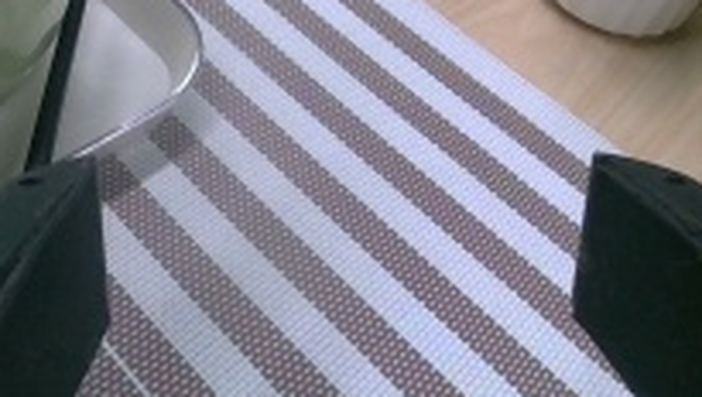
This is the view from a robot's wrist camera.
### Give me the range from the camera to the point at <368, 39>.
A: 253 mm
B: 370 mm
A

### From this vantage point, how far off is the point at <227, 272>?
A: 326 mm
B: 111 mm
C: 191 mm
C

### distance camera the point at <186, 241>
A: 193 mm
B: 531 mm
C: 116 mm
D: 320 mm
A

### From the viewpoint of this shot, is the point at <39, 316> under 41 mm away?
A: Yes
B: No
B

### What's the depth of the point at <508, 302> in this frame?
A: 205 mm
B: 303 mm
A

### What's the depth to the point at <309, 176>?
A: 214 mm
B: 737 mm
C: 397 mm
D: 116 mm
A

